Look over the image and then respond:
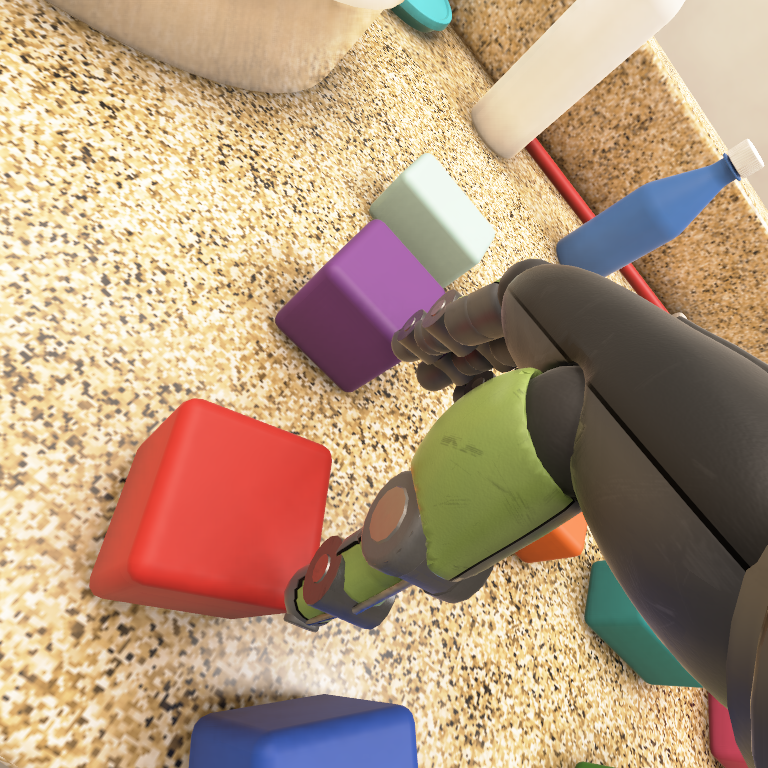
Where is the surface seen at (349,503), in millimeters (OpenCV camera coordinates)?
(-18, 62, 257)

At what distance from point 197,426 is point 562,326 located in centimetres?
11.6

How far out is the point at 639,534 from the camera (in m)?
0.065

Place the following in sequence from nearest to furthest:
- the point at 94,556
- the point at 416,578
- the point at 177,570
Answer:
1. the point at 416,578
2. the point at 177,570
3. the point at 94,556

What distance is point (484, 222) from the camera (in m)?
0.365

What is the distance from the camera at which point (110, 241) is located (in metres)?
0.230

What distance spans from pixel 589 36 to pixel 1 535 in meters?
0.536

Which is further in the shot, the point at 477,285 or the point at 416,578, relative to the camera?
the point at 477,285

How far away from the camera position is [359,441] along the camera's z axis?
276 millimetres

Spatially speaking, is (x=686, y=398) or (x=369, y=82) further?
(x=369, y=82)

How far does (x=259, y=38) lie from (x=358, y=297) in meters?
0.179

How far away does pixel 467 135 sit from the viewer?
508 mm

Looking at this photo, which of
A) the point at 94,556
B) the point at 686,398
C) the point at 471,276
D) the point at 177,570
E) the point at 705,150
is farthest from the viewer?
the point at 705,150

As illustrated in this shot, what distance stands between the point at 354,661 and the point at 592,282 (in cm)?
20.0

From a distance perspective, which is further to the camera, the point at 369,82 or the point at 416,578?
the point at 369,82

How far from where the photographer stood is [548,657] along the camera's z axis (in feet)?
1.001

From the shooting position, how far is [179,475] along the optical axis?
151mm

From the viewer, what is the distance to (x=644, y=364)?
77 millimetres

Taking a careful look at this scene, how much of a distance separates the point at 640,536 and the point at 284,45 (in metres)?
0.337

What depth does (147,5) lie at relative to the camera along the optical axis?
257 mm

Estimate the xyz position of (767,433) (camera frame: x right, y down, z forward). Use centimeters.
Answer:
(4.7, 0.6, 6.1)

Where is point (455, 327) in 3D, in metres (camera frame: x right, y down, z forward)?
(0.023, -0.018, 0.160)

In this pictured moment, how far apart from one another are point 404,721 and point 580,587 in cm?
22.6
